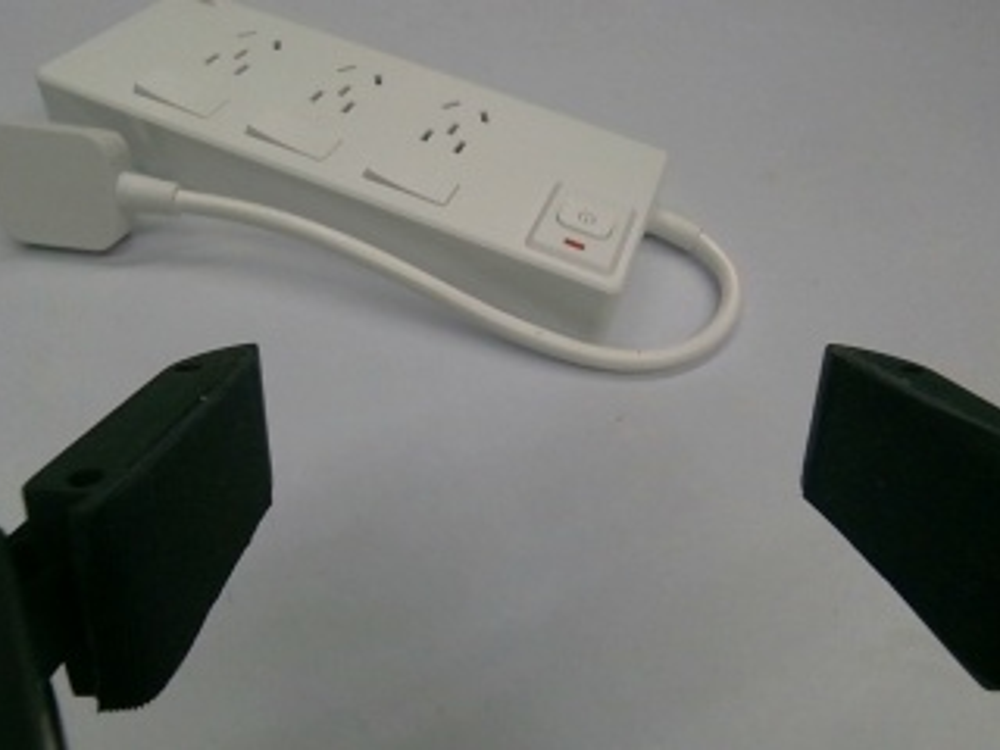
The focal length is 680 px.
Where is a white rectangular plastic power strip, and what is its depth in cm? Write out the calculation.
Location: (267, 114)
Edge pixels: (74, 50), (634, 249)
Apparent size = sqrt((634 - 74)**2 + (249 - 50)**2) = 594 px
Physical size ~ 20.9 cm
Depth = focal length * physical size / apparent size = 680 * 20.9 / 594 = 23.9 cm
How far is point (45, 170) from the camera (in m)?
0.197
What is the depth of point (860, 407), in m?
0.091
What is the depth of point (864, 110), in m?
0.355
